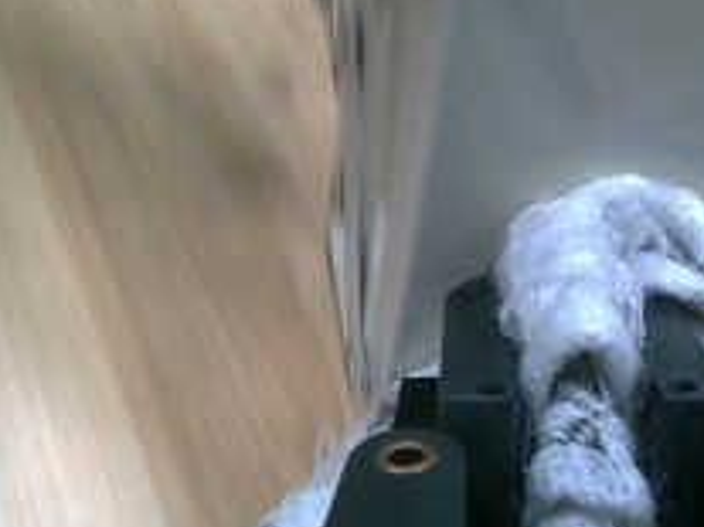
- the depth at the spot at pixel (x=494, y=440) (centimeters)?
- 7.2 centimetres
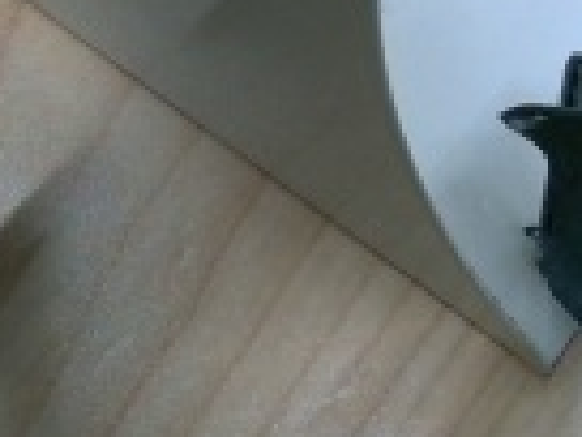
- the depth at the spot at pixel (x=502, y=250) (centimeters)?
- 11.0 centimetres
